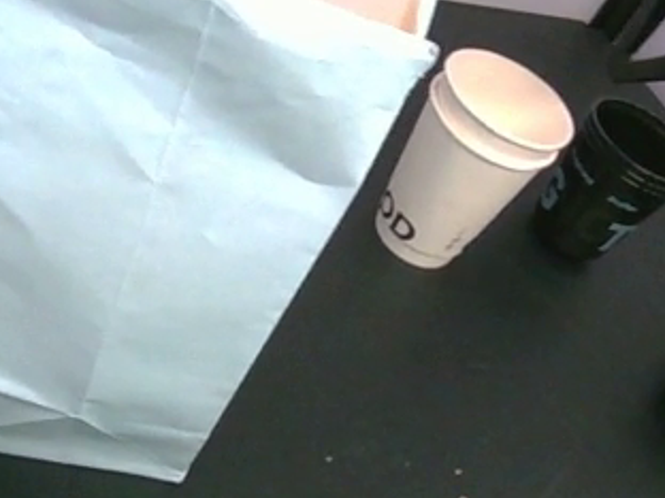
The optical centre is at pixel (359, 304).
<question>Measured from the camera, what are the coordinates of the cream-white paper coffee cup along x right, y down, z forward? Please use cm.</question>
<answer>[7.5, -10.0, 47.1]</answer>
